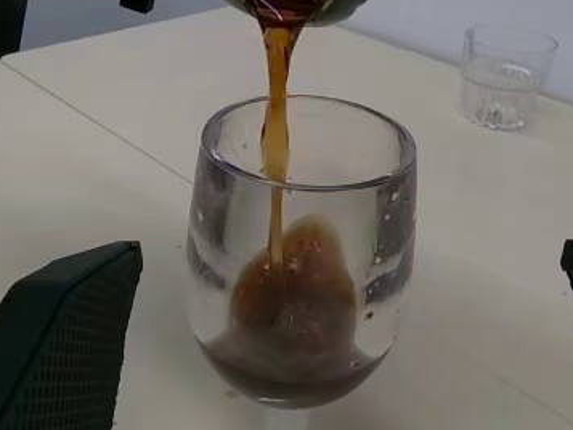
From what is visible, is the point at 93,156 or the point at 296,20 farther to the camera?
the point at 93,156

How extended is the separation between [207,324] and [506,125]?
18.77 inches

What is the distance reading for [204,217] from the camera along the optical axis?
0.586 ft

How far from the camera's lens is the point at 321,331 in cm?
17.9

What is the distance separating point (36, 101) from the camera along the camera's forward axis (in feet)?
1.953

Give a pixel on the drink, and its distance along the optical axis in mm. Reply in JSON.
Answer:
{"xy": [273, 130], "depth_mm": 181}

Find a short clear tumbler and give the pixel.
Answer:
(506, 77)

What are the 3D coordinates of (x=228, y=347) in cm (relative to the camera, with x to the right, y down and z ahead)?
(-1.7, 3.8, 18.6)

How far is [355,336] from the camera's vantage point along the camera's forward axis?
7.24 inches

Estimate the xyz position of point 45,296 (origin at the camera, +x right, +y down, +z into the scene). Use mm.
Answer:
(-28, 9, 75)

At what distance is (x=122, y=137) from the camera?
0.546m

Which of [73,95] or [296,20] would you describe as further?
[73,95]

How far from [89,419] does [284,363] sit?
0.346ft

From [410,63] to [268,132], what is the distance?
1.960 feet

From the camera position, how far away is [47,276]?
8.1 cm

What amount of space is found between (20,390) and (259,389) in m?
0.132

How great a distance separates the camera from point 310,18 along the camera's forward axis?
16.4cm

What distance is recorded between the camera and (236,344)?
0.603 ft
